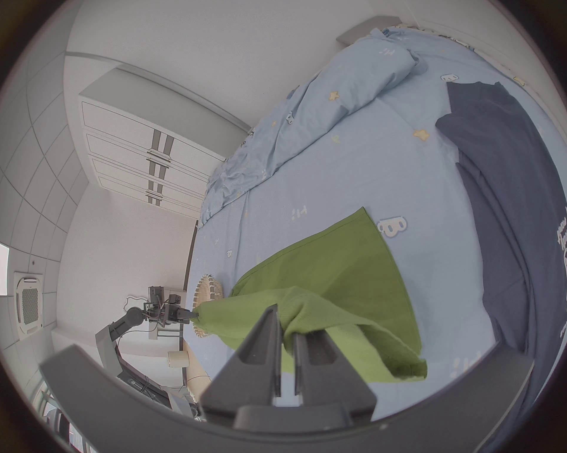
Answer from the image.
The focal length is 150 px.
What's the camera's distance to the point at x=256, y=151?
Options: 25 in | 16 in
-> 25 in
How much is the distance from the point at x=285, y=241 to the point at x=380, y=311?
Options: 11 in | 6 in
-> 11 in
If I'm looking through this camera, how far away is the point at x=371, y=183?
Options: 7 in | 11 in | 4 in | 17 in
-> 11 in
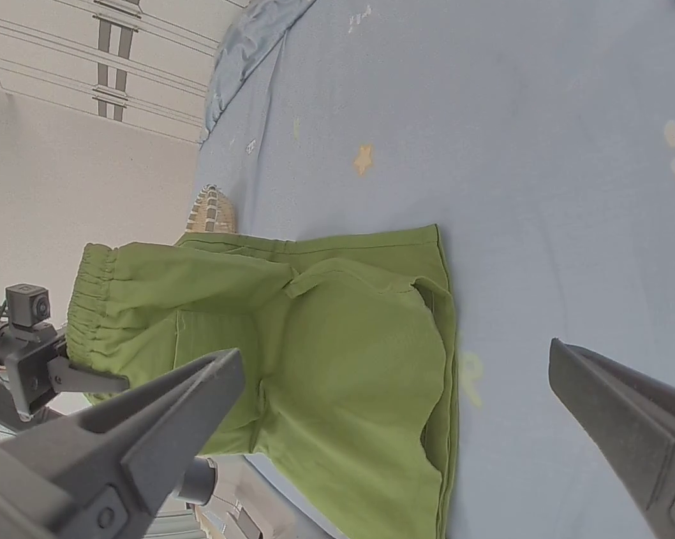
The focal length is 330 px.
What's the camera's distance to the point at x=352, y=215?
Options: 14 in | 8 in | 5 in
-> 14 in
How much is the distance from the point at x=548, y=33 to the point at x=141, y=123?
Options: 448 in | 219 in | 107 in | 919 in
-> 107 in
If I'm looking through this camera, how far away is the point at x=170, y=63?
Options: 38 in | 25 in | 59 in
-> 59 in
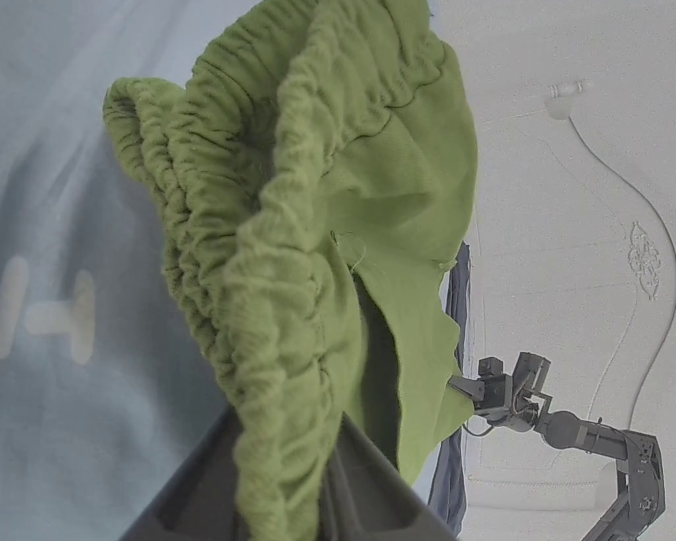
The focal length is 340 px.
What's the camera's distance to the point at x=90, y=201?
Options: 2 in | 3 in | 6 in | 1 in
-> 3 in
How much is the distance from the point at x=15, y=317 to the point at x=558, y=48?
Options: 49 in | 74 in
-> 74 in
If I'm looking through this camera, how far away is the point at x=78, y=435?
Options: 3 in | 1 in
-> 3 in
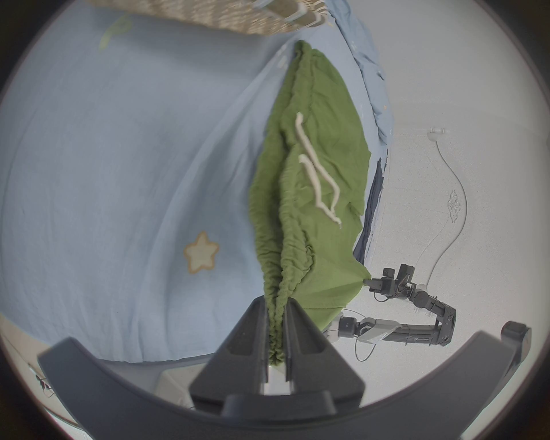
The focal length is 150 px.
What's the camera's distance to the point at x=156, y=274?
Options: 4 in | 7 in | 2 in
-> 4 in
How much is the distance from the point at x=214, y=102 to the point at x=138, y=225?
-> 4 in.
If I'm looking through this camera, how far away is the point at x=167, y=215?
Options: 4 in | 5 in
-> 4 in
